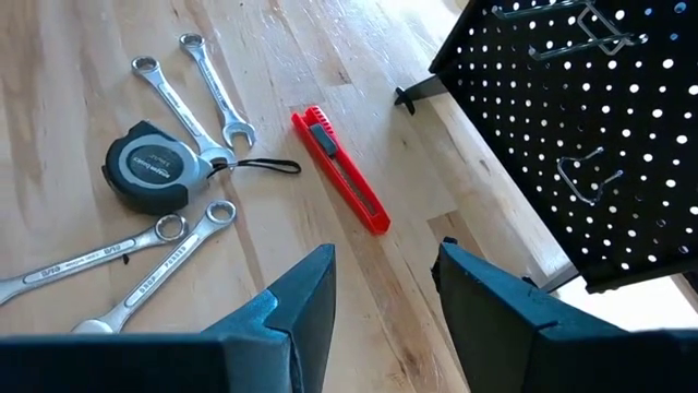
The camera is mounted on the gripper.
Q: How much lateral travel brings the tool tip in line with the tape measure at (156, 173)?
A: From here, 6.1 inches to the left.
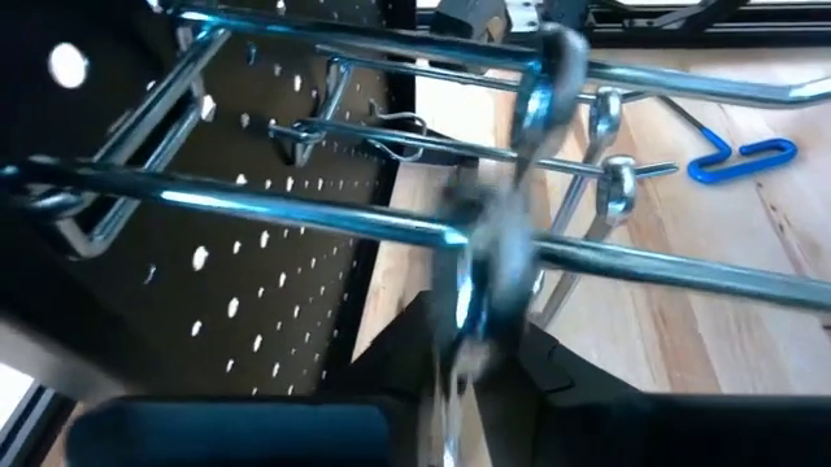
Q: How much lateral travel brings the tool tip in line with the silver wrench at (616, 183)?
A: From here, 2.1 inches to the right.
